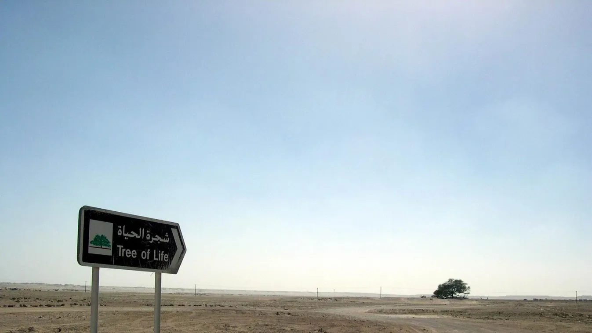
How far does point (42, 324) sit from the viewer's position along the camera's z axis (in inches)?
896

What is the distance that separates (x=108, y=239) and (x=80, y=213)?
20.5 inches

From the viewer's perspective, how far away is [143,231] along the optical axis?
6.00 m

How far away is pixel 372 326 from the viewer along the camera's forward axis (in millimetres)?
26875

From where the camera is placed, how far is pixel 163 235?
631 centimetres

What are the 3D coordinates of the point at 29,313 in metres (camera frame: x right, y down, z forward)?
(-17.54, 9.71, 29.70)

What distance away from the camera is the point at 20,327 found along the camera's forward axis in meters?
21.5

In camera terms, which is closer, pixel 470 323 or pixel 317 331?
pixel 317 331

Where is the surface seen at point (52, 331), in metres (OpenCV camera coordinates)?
(-11.08, 7.49, 20.48)

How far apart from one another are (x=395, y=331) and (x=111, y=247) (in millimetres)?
21676

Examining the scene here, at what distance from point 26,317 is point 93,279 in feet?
88.2

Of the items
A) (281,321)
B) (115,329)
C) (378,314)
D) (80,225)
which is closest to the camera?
(80,225)

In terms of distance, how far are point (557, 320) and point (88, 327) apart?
110 feet

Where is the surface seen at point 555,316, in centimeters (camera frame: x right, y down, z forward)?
(2300, 1331, 4000)

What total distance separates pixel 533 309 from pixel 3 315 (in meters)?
53.2

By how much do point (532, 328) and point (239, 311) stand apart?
20.5m

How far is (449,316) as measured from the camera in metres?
39.6

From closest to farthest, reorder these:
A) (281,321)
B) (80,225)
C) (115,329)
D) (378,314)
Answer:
1. (80,225)
2. (115,329)
3. (281,321)
4. (378,314)

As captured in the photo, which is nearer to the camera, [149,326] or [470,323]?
[149,326]

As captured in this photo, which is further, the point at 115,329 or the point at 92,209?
the point at 115,329

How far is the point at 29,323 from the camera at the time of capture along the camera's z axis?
23422 millimetres

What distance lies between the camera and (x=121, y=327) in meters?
22.6

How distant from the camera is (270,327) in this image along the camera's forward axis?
78.7 ft
